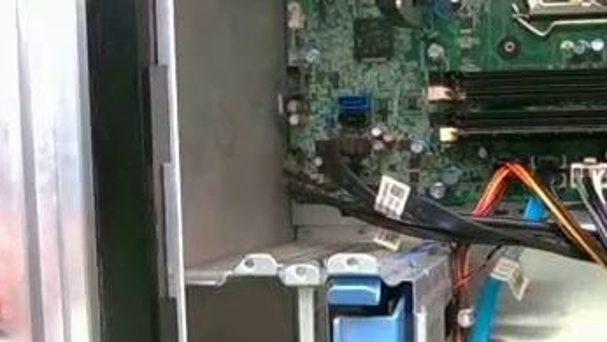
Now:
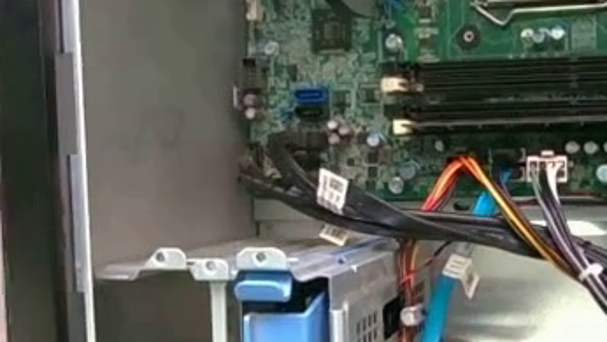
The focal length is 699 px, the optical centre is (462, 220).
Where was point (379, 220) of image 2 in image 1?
[439, 225]
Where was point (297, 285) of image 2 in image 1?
[385, 289]
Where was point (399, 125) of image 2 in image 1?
[445, 132]
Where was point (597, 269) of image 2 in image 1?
out of view
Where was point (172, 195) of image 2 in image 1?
[229, 201]
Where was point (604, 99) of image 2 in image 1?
out of view
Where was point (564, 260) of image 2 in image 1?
out of view
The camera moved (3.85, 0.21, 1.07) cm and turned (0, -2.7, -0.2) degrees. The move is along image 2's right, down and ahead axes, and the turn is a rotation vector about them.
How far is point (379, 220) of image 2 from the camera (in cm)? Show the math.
In image 1: (439, 225)
Lens distortion: small
Without the rotation = (439, 225) rotated by (0, 2.7, 0.2) degrees = (472, 225)
Parallax in x = 472 - 379 = 93 px
Pixels from centre = 472 - 462 = 10 px
Depth = (focal length · move right - pixels from centre · move ahead) / parallax = (699 · 3.85 - 10 · 1.07) / 93 = (2691.15 - 10.7) / 93 = 2680.45 / 93 = 28.8 cm
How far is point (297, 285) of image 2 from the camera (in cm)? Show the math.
In image 1: (385, 289)
Lens distortion: small
Without the rotation = (385, 289) rotated by (0, 2.7, 0.2) degrees = (418, 289)
Parallax in x = 418 - 297 = 121 px
Pixels from centre = 418 - 462 = -44 px
Depth = (focal length · move right - pixels from centre · move ahead) / parallax = (699 · 3.85 - (-44) · 1.07) / 121 = (2691.15 - (-47.08)) / 121 = 2738.23 / 121 = 22.6 cm
